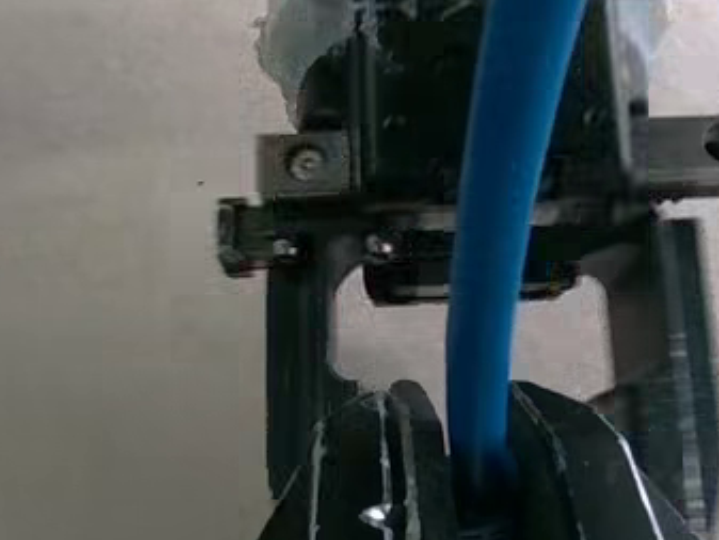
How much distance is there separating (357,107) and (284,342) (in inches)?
1.40

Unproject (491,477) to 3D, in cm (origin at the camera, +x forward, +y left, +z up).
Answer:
(7.9, -1.3, -2.0)

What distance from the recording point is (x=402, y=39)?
10.8 centimetres

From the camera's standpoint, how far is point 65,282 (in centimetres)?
19.0

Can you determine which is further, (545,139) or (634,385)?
(634,385)

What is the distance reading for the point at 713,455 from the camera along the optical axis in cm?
11.8

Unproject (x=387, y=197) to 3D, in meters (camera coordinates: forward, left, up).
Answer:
(0.110, -0.004, 0.009)

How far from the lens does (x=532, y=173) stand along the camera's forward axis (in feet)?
0.22

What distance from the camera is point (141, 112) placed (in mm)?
228

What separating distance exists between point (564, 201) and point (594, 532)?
6.2 centimetres

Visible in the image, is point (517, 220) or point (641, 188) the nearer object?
point (517, 220)

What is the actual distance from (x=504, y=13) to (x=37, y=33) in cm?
22.2

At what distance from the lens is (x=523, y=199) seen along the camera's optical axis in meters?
0.07

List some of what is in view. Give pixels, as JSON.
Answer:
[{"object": "blue cable", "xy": [523, 137]}]

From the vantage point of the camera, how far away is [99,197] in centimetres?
20.7

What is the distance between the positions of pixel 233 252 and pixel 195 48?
137 mm

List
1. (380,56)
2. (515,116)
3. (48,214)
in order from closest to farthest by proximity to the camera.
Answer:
1. (515,116)
2. (380,56)
3. (48,214)

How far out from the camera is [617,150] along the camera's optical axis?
116 millimetres
